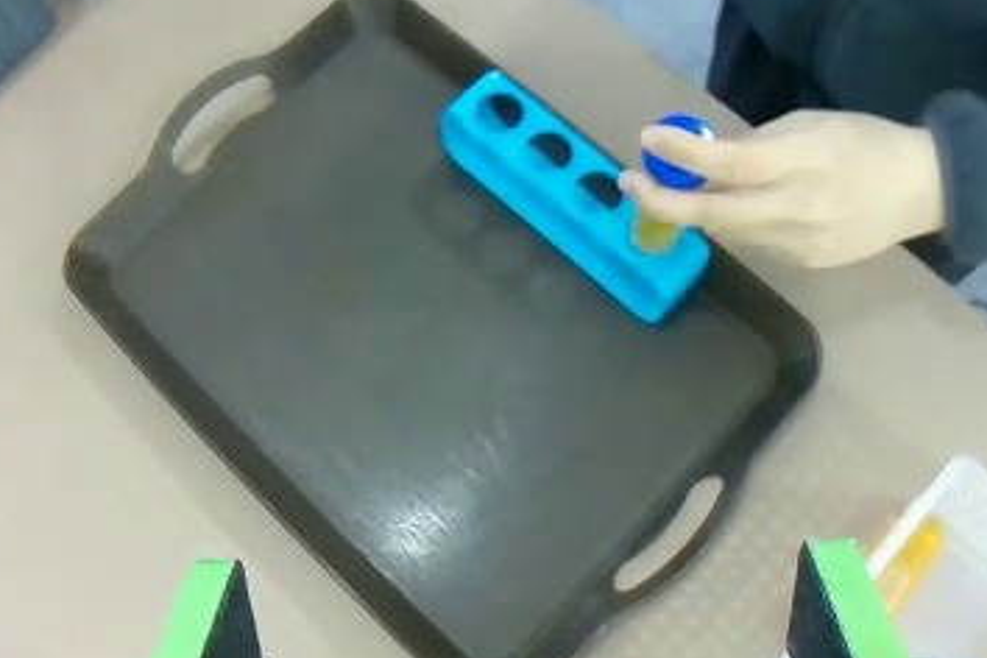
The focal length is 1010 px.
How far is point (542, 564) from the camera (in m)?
0.550
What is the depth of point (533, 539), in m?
0.554
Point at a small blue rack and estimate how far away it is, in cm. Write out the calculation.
Position in the image: (503, 135)
Edges: (459, 97), (686, 291)
Size in the image = sqrt((686 - 459)^2 + (291 - 97)^2) = 299 px
Actual size ≈ 17.2 cm
Distance from the camera = focal length * actual size / size in the image = 1010 * 17.2 / 299 = 58.1 cm
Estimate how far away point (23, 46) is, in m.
0.669
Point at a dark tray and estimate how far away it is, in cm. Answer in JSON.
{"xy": [416, 380], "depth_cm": 58.5}
